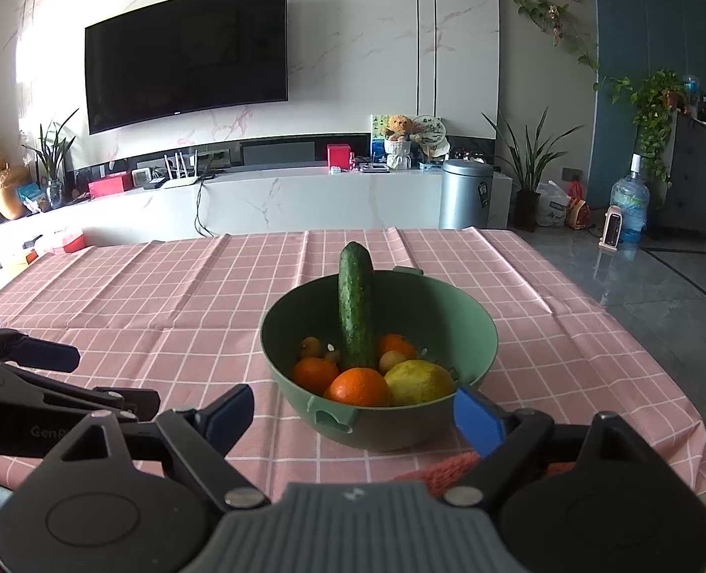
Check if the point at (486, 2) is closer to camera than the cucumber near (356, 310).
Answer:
no
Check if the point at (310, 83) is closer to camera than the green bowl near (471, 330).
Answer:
no
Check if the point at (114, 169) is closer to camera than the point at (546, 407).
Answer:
no
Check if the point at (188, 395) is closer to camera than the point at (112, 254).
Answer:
yes
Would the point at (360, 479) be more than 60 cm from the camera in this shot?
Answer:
no
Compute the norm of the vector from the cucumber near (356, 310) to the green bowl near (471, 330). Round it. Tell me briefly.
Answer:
Roughly 11 cm in a straight line.
